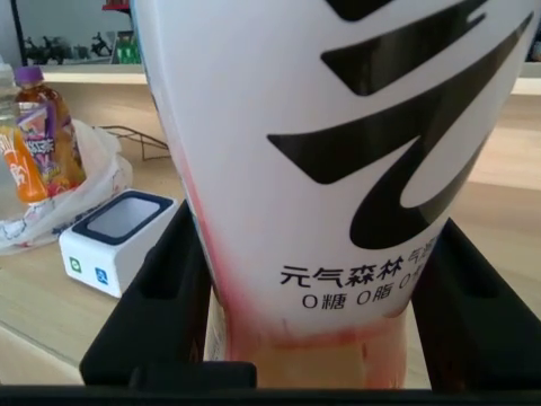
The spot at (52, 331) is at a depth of 369 millimeters.
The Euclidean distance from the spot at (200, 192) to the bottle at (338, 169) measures 26 millimeters.
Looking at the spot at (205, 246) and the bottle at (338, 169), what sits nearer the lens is the bottle at (338, 169).
